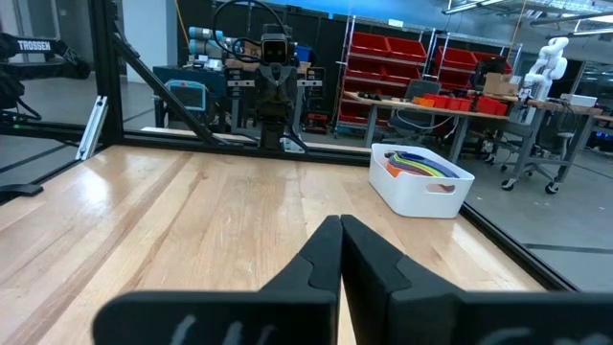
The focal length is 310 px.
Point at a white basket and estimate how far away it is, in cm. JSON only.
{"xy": [403, 191], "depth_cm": 51.9}
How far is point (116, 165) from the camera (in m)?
0.583
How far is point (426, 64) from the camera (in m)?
3.845
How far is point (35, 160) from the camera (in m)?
0.575
